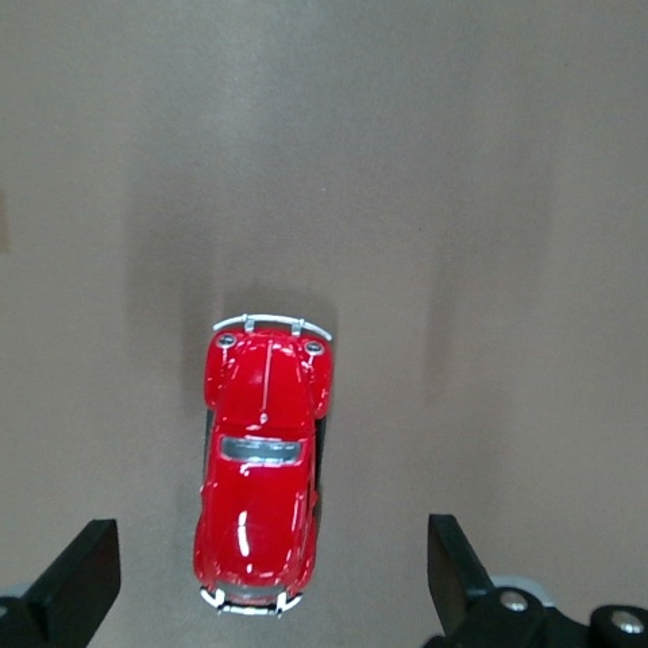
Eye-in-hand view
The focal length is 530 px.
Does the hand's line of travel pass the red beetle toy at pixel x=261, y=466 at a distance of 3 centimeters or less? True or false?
True
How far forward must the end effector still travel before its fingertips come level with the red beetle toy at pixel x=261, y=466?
1.0 centimeters
